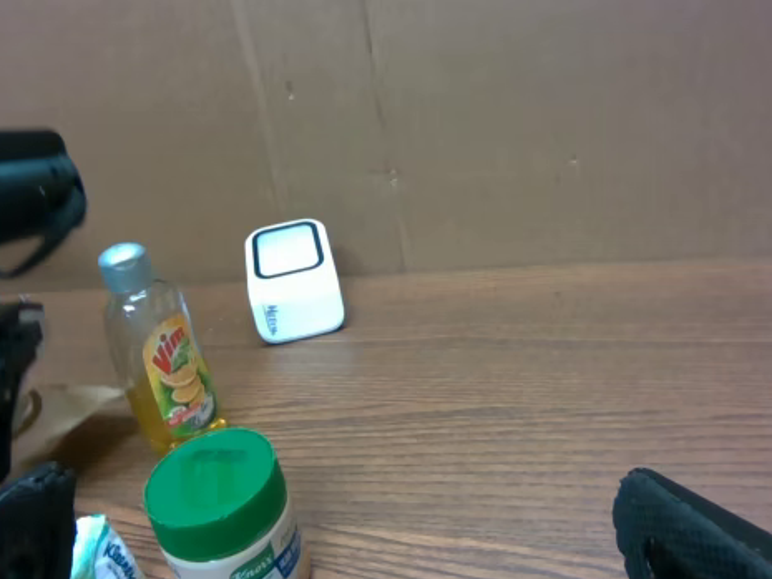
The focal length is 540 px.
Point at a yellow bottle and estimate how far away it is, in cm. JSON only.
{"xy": [161, 372], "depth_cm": 37.2}
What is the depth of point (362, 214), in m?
0.638
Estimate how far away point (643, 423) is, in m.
0.356
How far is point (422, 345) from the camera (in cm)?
49.7
